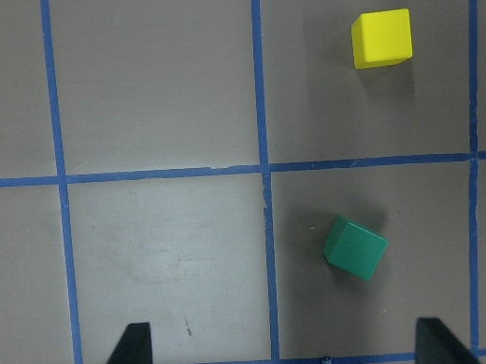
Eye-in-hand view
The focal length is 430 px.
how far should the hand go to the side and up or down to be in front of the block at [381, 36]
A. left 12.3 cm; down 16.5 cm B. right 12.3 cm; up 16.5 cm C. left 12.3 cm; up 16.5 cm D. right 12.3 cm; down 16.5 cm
B. right 12.3 cm; up 16.5 cm
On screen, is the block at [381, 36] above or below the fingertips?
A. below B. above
B. above
